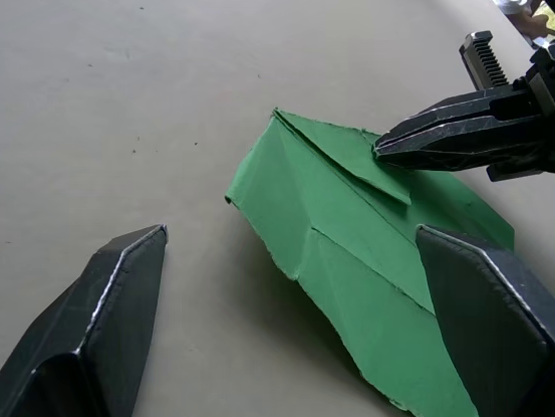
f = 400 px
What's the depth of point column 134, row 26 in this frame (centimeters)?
14.0 centimeters

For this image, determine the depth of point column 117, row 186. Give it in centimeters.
10.6 centimeters

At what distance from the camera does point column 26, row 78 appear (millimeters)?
107 millimeters

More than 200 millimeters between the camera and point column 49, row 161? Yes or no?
no

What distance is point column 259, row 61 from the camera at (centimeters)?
17.1 centimeters

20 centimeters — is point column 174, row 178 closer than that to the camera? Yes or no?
yes

